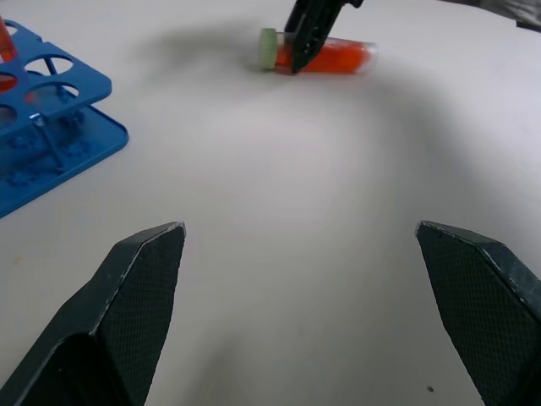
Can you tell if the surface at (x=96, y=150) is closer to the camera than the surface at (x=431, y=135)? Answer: yes
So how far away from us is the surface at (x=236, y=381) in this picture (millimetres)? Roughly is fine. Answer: approx. 130 mm
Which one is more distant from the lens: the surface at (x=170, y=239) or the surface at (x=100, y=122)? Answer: the surface at (x=100, y=122)
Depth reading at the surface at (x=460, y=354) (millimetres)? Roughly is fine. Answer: approx. 78 mm
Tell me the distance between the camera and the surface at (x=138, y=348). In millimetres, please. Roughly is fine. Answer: approx. 67 mm
